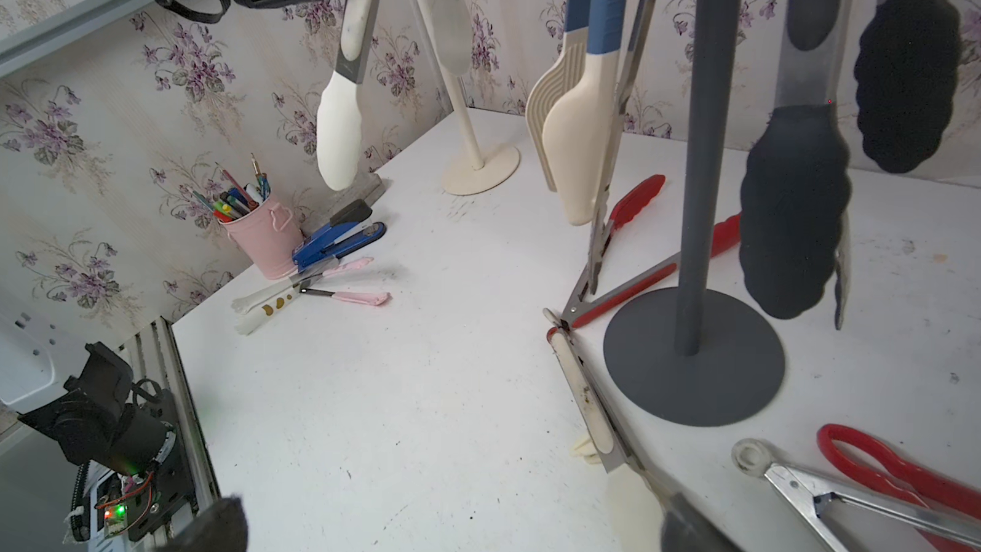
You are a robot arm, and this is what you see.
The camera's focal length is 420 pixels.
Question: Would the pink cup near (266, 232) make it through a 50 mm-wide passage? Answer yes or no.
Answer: no

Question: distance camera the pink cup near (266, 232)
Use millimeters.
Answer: Roughly 644 mm from the viewpoint.

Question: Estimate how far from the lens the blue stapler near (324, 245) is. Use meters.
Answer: 0.664 m.

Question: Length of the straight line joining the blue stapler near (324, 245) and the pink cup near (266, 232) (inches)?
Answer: The distance is about 3.5 in.

